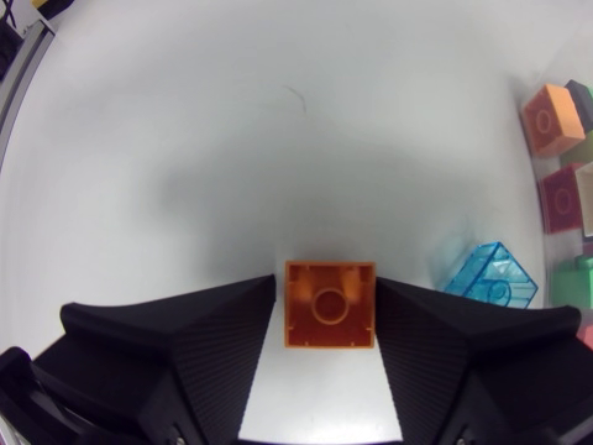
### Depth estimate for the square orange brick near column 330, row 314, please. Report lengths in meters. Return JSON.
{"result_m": 0.111}

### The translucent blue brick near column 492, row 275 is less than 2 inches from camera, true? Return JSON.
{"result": false}

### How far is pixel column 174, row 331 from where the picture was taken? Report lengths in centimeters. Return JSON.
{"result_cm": 5.3}

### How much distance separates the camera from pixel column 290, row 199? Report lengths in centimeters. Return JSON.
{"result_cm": 12.4}

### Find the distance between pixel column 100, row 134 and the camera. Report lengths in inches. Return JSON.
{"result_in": 5.6}

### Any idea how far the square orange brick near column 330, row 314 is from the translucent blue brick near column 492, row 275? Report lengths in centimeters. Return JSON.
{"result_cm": 6.9}

